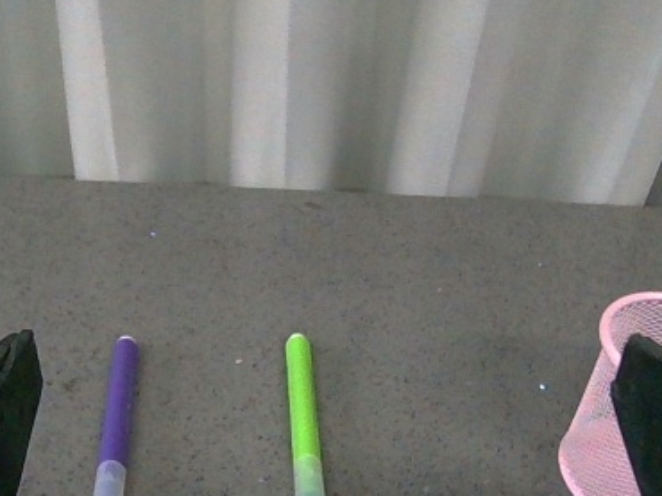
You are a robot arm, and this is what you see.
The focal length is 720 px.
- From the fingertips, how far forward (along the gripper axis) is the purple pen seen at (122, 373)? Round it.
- 0.25 meters.
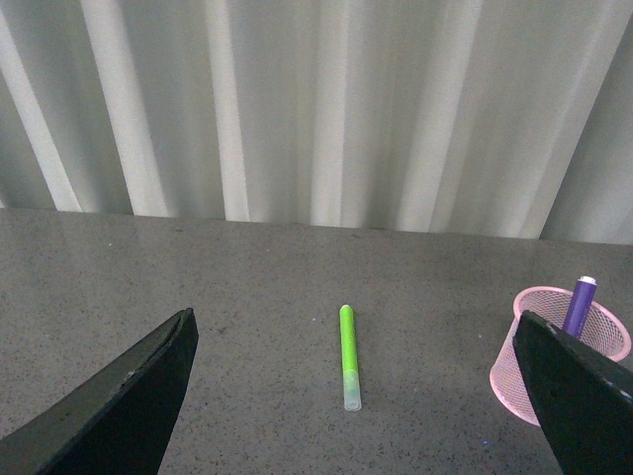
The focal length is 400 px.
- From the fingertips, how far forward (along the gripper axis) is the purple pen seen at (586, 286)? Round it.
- 0.21 meters.
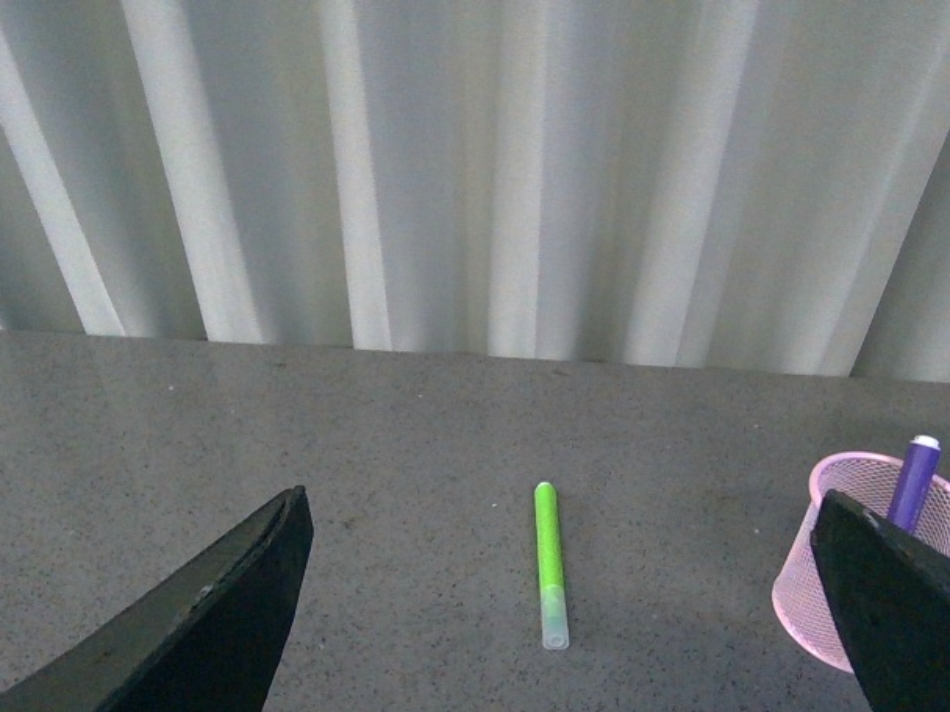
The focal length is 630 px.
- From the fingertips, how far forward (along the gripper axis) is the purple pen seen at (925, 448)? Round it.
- 0.21 meters.
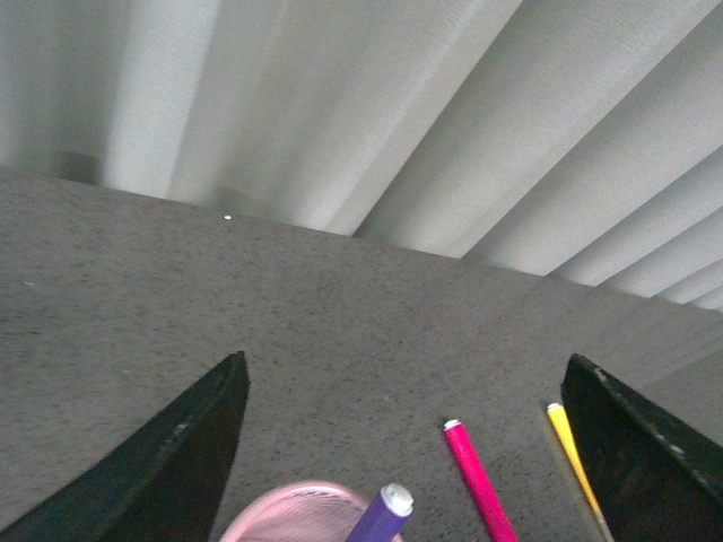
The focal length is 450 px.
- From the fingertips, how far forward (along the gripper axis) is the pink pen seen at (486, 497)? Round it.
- 0.13 meters.
